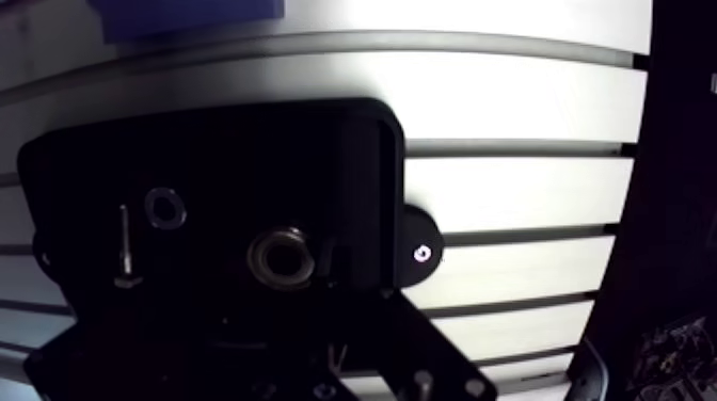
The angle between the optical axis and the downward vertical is 25°.
